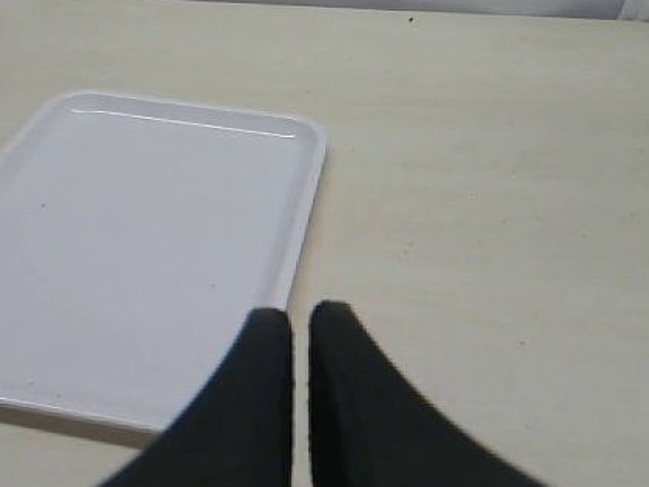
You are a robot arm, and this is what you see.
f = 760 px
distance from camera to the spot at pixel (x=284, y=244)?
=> 0.420 metres
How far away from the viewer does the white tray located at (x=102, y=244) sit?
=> 0.412 metres
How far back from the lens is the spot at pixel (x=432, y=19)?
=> 0.672 metres
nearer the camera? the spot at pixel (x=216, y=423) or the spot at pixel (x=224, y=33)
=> the spot at pixel (x=216, y=423)
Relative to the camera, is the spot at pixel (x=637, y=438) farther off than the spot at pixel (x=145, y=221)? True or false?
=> false
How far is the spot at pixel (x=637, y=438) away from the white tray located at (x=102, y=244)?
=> 0.274 metres
